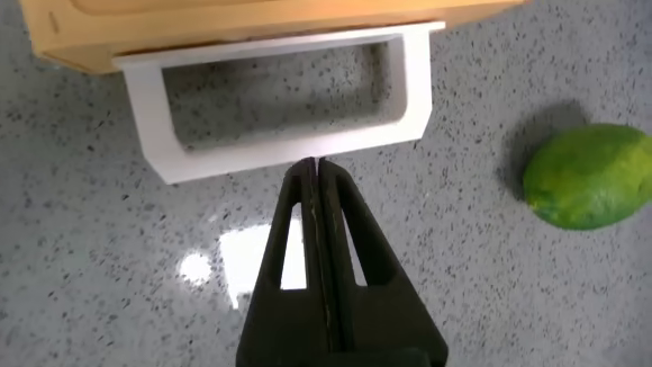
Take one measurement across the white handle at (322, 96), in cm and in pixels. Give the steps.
Real span ≈ 14.3 cm
Opposite edges: (136, 121), (429, 83)
Apparent span = √((429 − 136)² + (121 − 83)²) = 295 px
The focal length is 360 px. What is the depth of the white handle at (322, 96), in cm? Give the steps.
Depth = focal length × real span ÷ apparent span = 360 × 14.3 ÷ 295 = 17.5 cm
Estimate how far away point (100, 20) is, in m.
0.114
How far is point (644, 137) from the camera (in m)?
0.219
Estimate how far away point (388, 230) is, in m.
0.246
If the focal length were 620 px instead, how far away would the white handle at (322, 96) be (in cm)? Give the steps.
Depth = focal length × real span ÷ apparent span = 620 × 14.3 ÷ 295 = 30.1 cm
